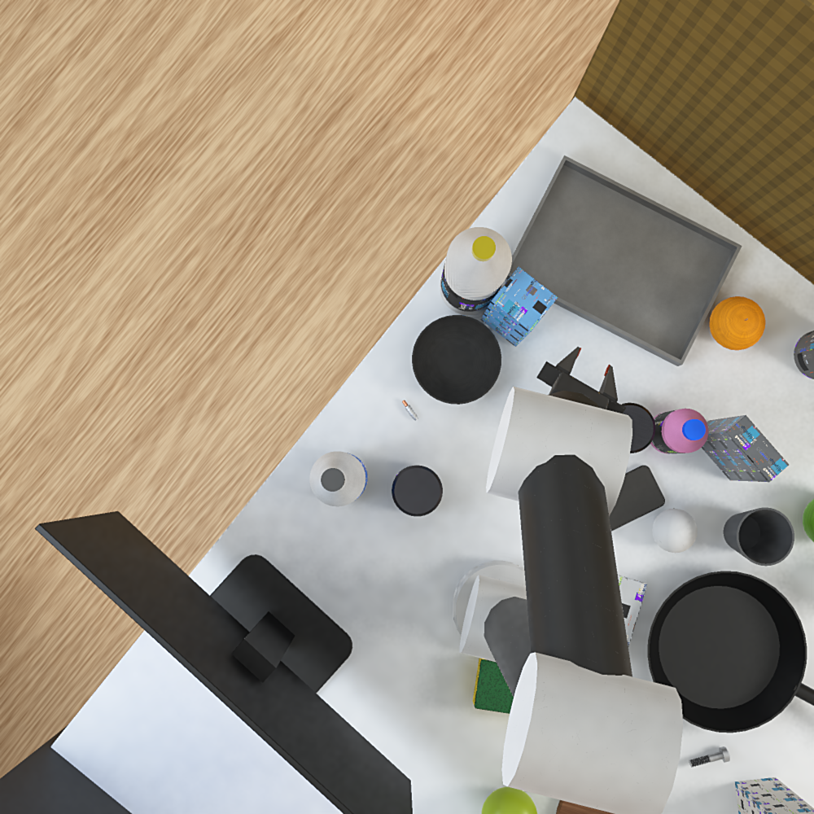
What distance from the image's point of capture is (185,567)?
2.55 m

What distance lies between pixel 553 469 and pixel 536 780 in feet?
0.96

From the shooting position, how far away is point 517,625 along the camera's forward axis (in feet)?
4.09

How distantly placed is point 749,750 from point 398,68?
171.9 cm

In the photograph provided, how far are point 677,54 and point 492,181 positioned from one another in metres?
1.16

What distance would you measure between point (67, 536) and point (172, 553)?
1285 mm

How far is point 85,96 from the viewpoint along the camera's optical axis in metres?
2.61

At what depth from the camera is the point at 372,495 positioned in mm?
1695

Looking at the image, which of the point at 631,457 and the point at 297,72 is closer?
the point at 631,457

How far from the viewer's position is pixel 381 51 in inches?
103.28

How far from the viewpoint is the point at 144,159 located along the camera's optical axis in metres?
2.60

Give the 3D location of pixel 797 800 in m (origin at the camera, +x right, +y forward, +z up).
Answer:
(0.555, 1.563, -0.559)

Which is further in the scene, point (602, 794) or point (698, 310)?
point (698, 310)

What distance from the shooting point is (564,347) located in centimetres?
171.1

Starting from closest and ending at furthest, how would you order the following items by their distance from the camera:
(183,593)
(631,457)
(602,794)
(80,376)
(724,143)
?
(602,794) → (183,593) → (724,143) → (631,457) → (80,376)

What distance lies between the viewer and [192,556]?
2.55 meters

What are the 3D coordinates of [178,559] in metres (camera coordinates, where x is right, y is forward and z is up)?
(-0.530, 2.553, -0.354)

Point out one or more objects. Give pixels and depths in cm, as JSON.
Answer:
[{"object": "bolt", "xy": [711, 758], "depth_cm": 166.2}, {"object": "bottle", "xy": [680, 431], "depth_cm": 157.4}]
